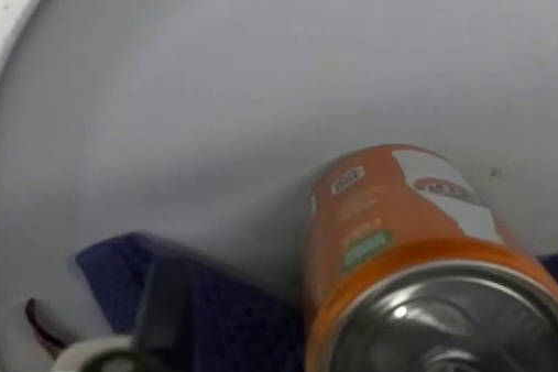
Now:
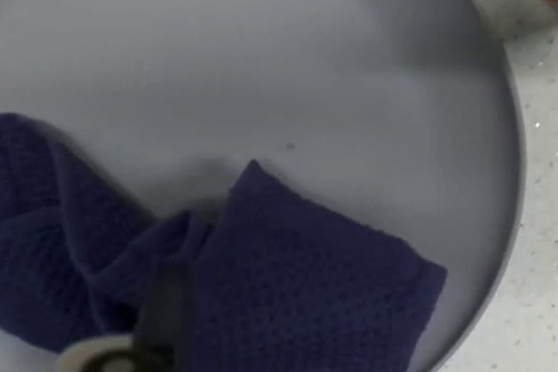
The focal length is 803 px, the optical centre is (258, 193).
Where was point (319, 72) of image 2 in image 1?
[513, 71]
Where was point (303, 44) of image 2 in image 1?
[485, 41]
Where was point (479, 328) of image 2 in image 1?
out of view
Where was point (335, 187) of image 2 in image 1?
out of view
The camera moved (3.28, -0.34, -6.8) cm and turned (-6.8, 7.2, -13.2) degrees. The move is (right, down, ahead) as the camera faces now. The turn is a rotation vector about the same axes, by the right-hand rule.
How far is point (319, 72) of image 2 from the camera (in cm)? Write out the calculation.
Match in image 1: (513, 71)
Lens distortion: small
Without the rotation = (513, 71) rotated by (6.8, -7.2, 13.2) degrees = (442, 28)
Parallax in x = 442 - 319 = 123 px
Pixels from centre = 442 - 258 = 184 px
Depth = (focal length * move right - pixels from centre * move ahead) / parallax = (803 * 3.28 - 184 * (-6.8)) / 123 = (2633.84 - (-1251.2)) / 123 = 3885.04 / 123 = 31.6 cm
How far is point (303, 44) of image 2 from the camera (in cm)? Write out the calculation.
Match in image 1: (485, 41)
Lens distortion: small
Without the rotation = (485, 41) rotated by (6.8, -7.2, 13.2) degrees = (424, -9)
Parallax in x = 424 - 303 = 121 px
Pixels from centre = 424 - 258 = 166 px
Depth = (focal length * move right - pixels from centre * move ahead) / parallax = (803 * 3.28 - 166 * (-6.8)) / 121 = (2633.84 - (-1128.8)) / 121 = 3762.64 / 121 = 31.1 cm
